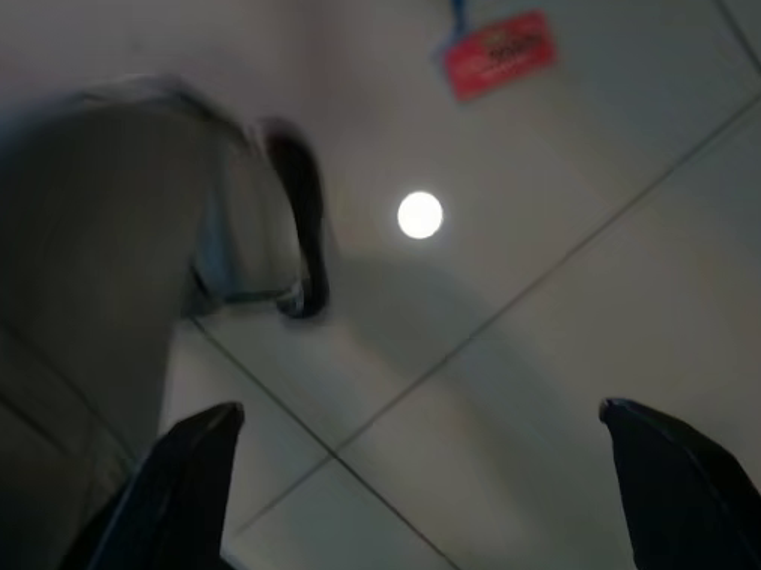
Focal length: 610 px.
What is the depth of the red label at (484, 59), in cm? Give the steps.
Actual span ~ 9.9 cm
Endpoints: (449, 75), (548, 32)
Span in pixels = sqrt((548 - 449)**2 + (75 - 32)**2) = 108 px
Distance from the camera = focal length * actual span / span in pixels = 610 * 9.9 / 108 = 55.9 cm
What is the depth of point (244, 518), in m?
0.72
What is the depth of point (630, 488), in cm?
10.3
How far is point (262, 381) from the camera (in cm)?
67.0
